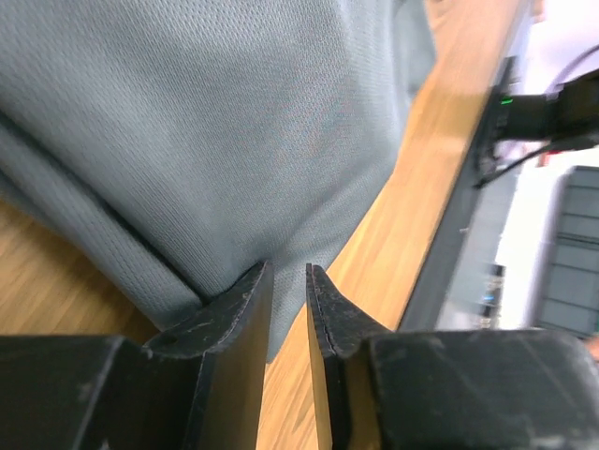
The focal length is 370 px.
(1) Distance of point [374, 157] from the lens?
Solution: About 19.6 cm
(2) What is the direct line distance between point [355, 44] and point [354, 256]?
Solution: About 11.7 cm
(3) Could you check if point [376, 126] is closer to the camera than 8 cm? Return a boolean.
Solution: False
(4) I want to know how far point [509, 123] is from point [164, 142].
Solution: About 51.5 cm
